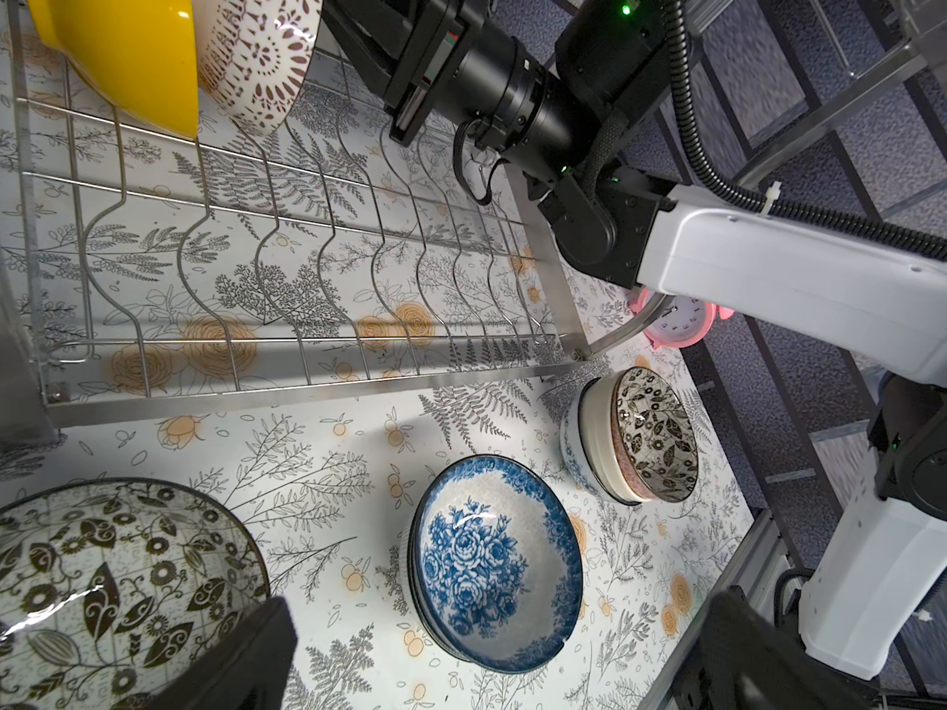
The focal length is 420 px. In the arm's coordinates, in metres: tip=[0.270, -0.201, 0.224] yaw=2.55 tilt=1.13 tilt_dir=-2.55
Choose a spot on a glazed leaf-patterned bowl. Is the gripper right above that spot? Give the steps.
Glazed leaf-patterned bowl: at (51, 620)
Going straight down, the gripper lands at: (268, 626)
Error right in the picture ≈ -0.090 m
Error up in the picture ≈ 0.002 m
Picture right, in the arm's axes = (cos(yaw), sin(yaw)) = (cos(2.55), sin(2.55)) = (-0.830, 0.558)
Picture up, in the arm's axes = (-sin(yaw), cos(yaw)) = (-0.558, -0.830)
Move = error right * picture right + error up * picture up = -0.090 * (-0.830, 0.558) + 0.002 * (-0.558, -0.830) = (0.074, -0.052) m
Goal = tip + move = (0.270, -0.201) + (0.074, -0.052) = (0.344, -0.253) m
Length of the move = sqrt(0.074^2 + (-0.052)^2) = 0.090 m
Lined up (within 0.02 m)? 0.090 >= 0.02, so no
